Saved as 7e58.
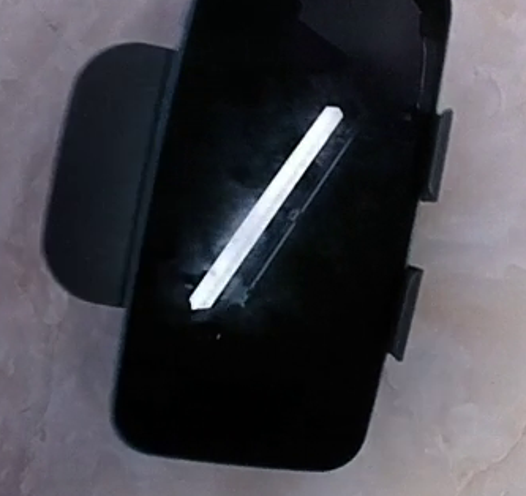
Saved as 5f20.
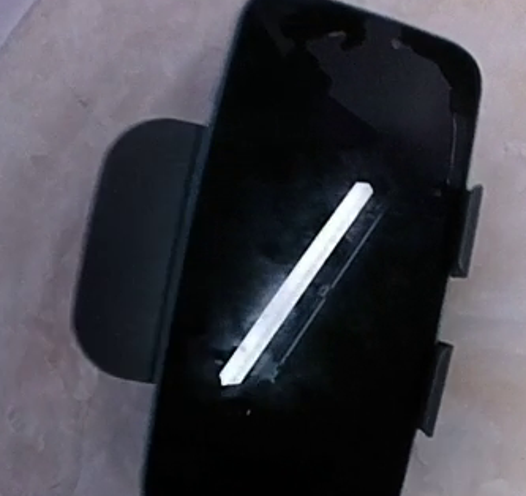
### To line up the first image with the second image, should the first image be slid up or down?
down

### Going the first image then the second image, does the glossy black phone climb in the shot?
no

